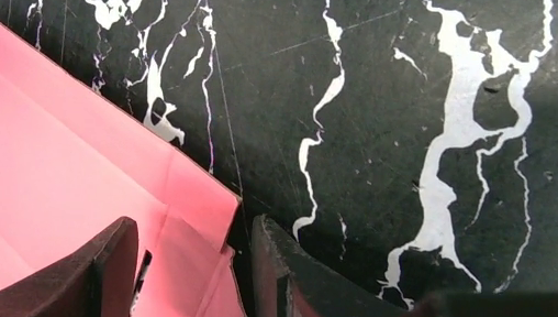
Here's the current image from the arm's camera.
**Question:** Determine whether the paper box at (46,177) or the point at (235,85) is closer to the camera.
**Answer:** point at (235,85)

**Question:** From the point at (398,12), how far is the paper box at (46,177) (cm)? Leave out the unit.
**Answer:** 14.9

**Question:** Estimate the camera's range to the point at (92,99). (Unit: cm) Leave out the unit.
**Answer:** 17.0

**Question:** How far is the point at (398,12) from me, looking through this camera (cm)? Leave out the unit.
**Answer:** 13.3

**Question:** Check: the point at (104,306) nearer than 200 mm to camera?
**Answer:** Yes.

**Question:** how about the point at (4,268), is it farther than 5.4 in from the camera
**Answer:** Yes.

